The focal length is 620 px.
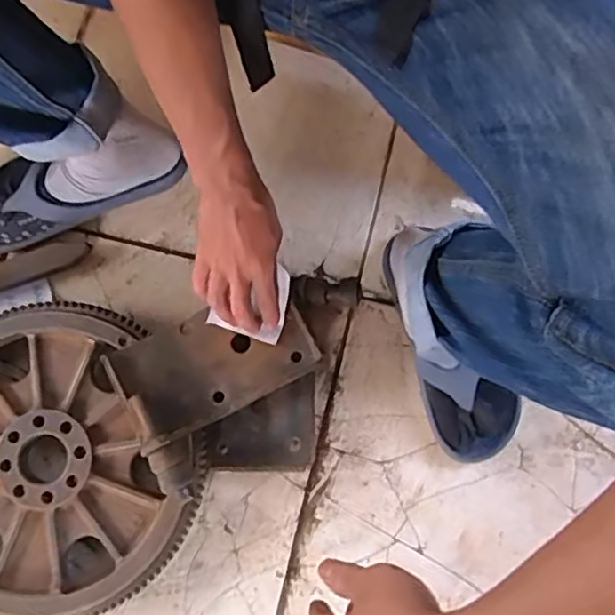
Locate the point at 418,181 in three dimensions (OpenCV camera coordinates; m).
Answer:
(0.127, -0.144, 0.709)

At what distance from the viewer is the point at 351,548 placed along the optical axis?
2.163 feet

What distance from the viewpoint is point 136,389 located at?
626 millimetres

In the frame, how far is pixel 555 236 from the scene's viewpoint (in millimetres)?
290

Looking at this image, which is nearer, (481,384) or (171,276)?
(481,384)

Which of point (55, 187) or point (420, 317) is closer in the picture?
point (420, 317)

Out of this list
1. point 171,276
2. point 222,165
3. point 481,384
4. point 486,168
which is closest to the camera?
point 486,168

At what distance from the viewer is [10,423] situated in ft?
2.111

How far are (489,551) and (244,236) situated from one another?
415mm

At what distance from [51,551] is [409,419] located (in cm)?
39.4

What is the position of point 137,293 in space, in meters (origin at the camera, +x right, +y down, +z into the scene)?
(-0.194, -0.016, 0.707)

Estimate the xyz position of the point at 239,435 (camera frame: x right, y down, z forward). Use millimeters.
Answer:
(-73, 138, 663)

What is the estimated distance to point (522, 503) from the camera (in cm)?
65.9

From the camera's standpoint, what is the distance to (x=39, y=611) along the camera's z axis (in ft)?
1.972

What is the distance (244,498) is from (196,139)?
385 millimetres

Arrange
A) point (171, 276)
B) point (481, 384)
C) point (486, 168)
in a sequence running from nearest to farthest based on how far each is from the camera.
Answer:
point (486, 168)
point (481, 384)
point (171, 276)

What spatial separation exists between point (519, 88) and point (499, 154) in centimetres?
3.5

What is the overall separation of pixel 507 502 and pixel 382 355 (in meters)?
0.203

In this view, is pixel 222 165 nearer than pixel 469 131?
No

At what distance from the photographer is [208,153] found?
0.494 metres

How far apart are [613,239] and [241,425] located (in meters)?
0.478

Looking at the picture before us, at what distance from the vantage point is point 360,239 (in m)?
0.707

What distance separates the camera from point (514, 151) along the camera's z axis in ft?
1.068
